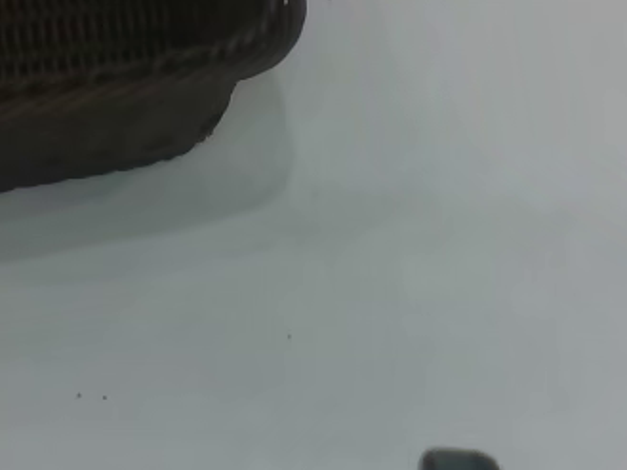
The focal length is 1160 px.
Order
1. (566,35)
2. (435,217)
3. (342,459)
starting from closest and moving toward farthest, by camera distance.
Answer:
1. (342,459)
2. (435,217)
3. (566,35)

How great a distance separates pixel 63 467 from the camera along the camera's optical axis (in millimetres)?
429

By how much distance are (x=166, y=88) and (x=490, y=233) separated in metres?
0.178

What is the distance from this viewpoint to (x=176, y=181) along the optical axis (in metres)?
0.500

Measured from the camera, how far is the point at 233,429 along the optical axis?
44.6 centimetres

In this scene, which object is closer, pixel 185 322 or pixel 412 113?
pixel 185 322

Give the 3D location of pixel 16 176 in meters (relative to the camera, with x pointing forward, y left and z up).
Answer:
(0.461, 0.120, 0.024)

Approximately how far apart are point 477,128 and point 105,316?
193 millimetres

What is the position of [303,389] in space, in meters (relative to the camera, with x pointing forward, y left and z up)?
(0.460, 0.004, -0.061)

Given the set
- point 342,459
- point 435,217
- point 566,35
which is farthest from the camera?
point 566,35

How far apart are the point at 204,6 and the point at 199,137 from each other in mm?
54

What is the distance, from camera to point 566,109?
1.807 feet

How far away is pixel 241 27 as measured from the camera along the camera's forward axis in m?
0.401

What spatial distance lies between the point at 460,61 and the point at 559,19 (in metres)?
0.058

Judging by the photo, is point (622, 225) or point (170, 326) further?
point (622, 225)

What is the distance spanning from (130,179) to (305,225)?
3.08 inches

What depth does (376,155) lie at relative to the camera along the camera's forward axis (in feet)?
1.712

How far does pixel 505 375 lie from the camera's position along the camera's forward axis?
47.6cm

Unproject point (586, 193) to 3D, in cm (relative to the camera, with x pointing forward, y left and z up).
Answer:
(52.8, -12.0, 1.9)

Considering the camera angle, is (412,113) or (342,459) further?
(412,113)

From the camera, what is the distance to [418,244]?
0.501 m

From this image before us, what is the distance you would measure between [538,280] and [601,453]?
0.077m

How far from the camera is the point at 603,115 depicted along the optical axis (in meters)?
0.552
